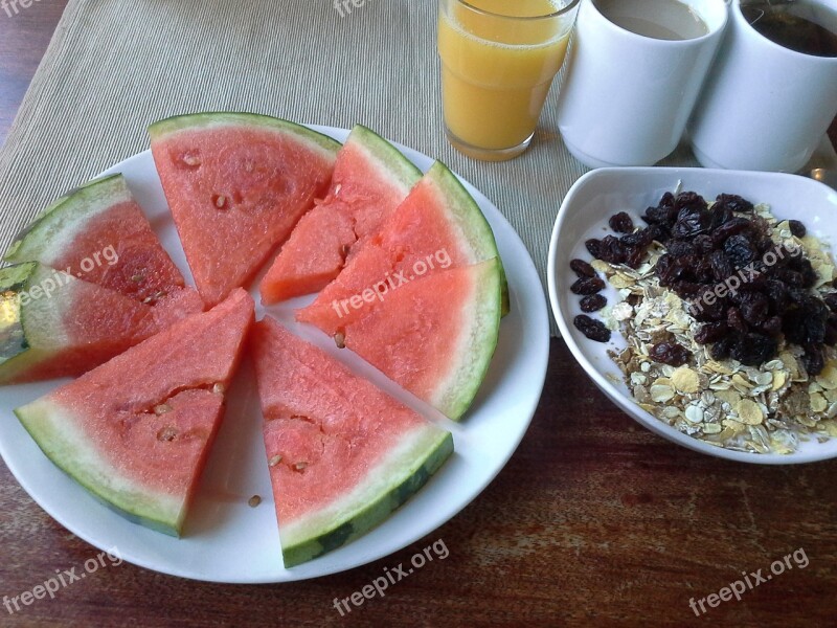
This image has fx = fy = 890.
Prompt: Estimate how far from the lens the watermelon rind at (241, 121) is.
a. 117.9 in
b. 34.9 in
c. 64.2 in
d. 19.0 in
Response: d

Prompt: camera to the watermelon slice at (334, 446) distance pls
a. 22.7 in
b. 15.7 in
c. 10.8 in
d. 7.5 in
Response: b

